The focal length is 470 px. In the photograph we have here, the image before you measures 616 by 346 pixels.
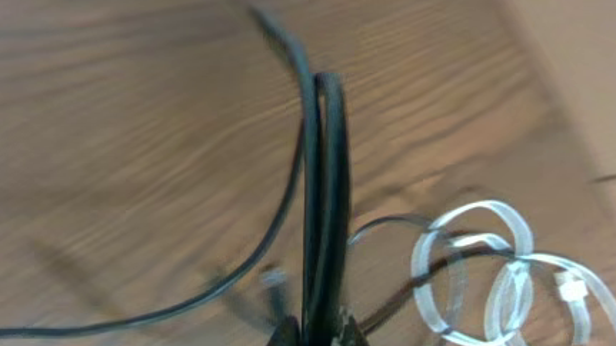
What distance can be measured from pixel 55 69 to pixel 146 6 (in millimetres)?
84

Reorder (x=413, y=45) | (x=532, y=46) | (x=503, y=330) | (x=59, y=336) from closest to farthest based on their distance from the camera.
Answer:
(x=59, y=336), (x=503, y=330), (x=413, y=45), (x=532, y=46)

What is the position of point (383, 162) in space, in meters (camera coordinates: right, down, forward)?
(0.063, -0.009, 0.391)

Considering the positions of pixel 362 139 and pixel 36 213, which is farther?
pixel 362 139

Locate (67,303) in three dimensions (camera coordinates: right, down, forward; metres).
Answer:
(-0.161, 0.088, 0.304)

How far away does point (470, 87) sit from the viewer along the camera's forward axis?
0.432 m

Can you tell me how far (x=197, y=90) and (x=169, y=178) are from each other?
2.84 inches

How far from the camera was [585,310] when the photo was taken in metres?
0.415

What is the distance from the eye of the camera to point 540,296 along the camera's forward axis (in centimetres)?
40.5

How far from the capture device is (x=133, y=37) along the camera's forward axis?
35.6cm

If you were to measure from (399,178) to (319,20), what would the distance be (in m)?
0.151

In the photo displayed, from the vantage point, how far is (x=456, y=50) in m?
0.436

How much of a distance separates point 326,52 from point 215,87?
0.332 ft

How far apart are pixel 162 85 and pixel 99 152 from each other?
69 millimetres

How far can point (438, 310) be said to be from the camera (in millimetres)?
376

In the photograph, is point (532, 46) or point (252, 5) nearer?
point (252, 5)

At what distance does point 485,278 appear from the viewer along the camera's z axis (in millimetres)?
394

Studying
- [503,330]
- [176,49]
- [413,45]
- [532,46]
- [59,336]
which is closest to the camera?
[59,336]

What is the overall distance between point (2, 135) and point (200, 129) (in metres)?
0.134

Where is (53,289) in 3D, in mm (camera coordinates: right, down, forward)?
(-170, 78, 304)

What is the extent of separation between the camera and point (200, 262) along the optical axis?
333mm

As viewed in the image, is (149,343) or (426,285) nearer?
(149,343)

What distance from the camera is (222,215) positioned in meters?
0.345
